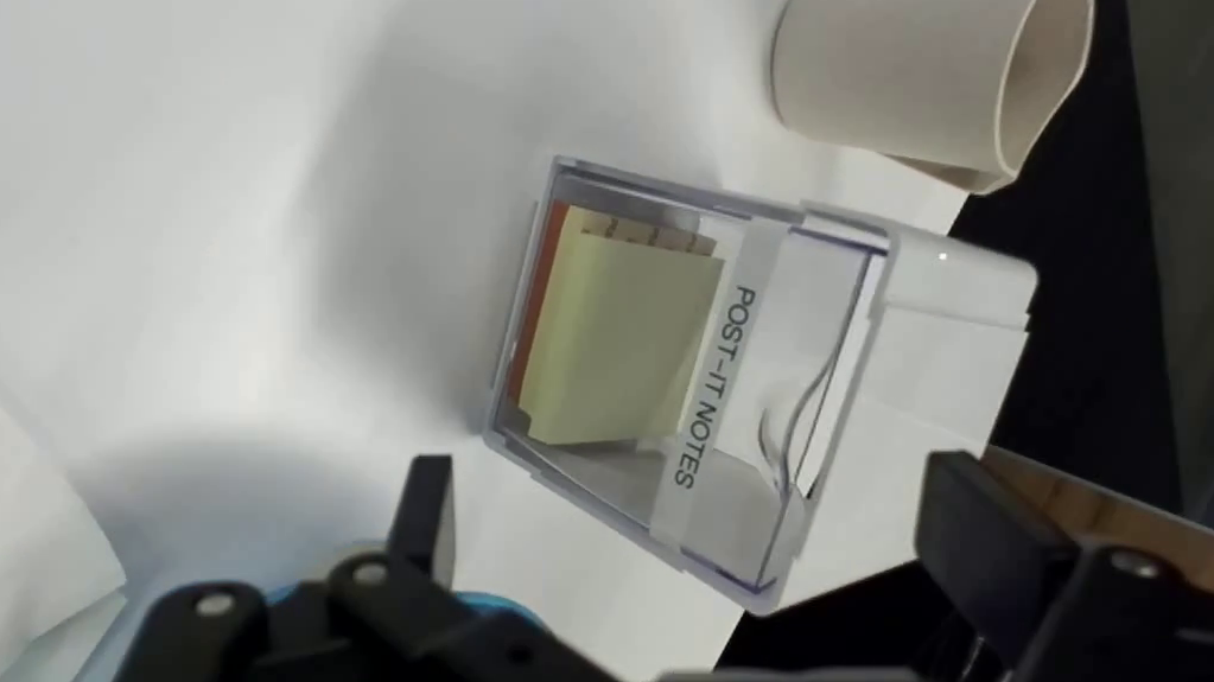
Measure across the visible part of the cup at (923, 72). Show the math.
Actual size ≈ 12.5 cm
Opposite edges: (771, 68), (1077, 78)
Apparent size = √((1077 − 771)² + (78 − 68)²) = 306 px
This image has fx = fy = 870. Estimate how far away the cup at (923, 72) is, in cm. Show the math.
Depth = focal length × actual size / apparent size = 870 × 12.5 / 306 = 35.5 cm
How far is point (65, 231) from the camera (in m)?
0.22
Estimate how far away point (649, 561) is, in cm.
46.7
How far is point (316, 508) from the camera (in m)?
0.30
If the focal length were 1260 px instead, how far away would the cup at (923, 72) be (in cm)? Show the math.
Depth = focal length × actual size / apparent size = 1260 × 12.5 / 306 = 51.5 cm
